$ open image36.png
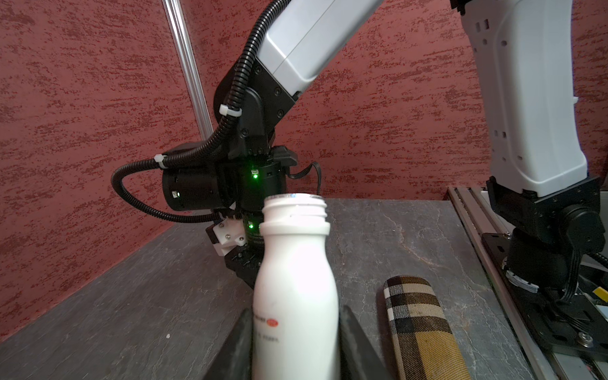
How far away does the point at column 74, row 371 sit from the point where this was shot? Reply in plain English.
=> The point at column 74, row 371 sits 290 mm from the camera.
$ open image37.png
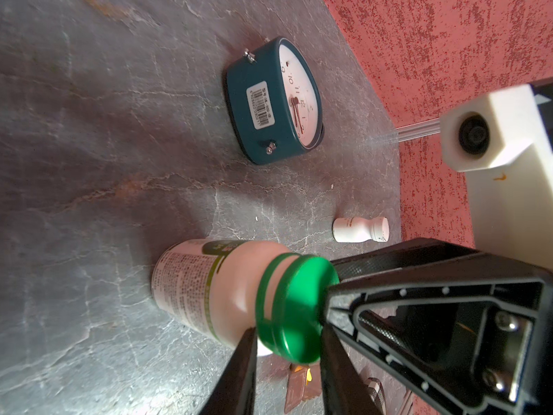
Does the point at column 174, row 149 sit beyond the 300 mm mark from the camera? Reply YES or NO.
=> NO
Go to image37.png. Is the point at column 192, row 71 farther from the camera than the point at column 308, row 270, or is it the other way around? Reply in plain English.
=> Between the point at column 192, row 71 and the point at column 308, row 270, the object deeper in the scene is the point at column 192, row 71.
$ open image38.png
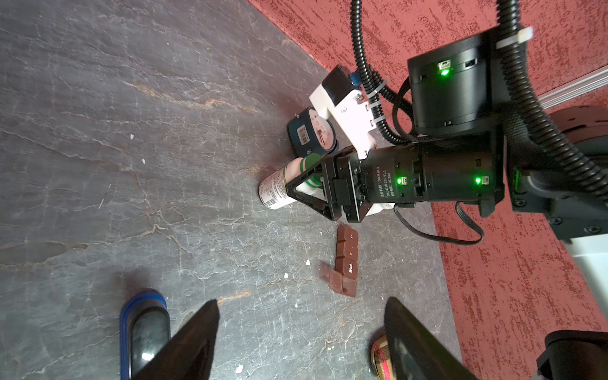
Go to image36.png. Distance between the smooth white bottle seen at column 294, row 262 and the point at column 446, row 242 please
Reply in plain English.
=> The Euclidean distance from the smooth white bottle seen at column 294, row 262 to the point at column 446, row 242 measures 437 mm.
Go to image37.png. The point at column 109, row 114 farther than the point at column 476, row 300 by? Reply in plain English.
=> The depth gap between the point at column 476, row 300 and the farther point at column 109, row 114 is 57 mm.
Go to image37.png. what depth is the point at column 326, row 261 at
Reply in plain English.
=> The point at column 326, row 261 appears at a camera distance of 104 mm.
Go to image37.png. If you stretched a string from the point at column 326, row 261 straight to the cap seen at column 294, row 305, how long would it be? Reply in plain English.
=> The Euclidean distance from the point at column 326, row 261 to the cap seen at column 294, row 305 measures 24 mm.
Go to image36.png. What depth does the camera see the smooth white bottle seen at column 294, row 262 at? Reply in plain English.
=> Measured from the camera, the smooth white bottle seen at column 294, row 262 is 82 mm away.
